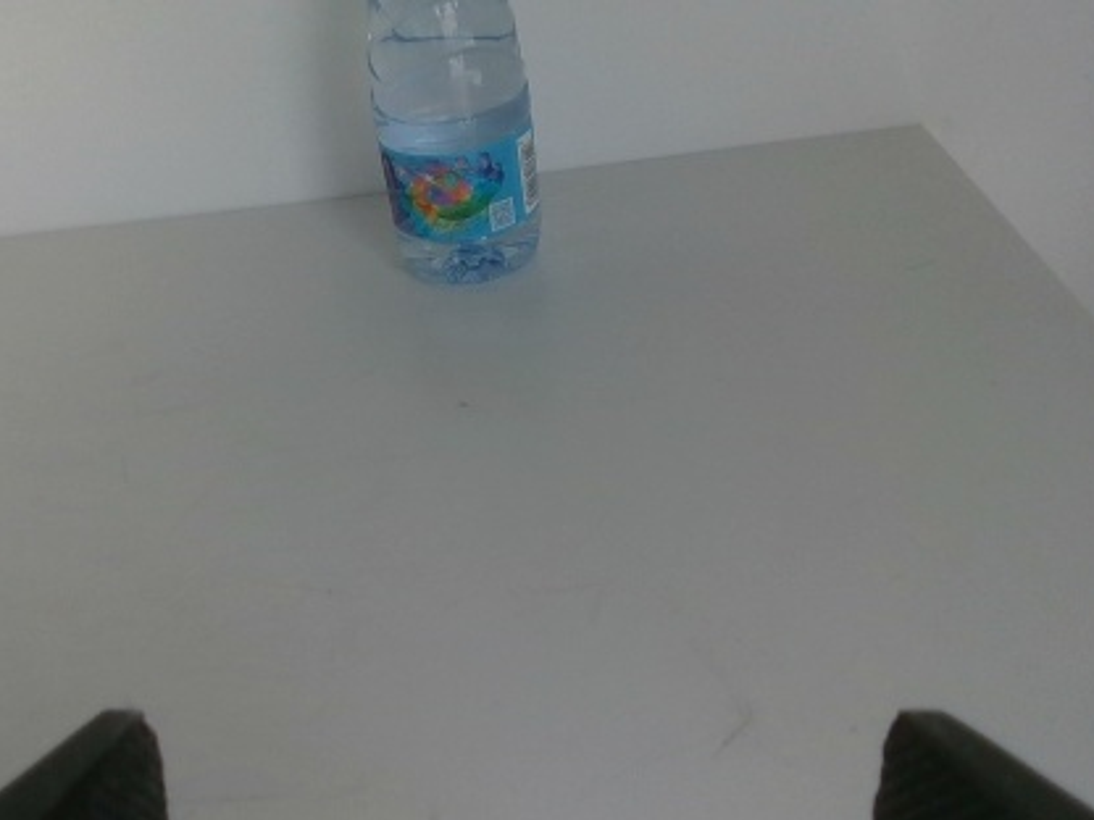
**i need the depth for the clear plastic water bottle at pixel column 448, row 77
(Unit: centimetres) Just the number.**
47.2

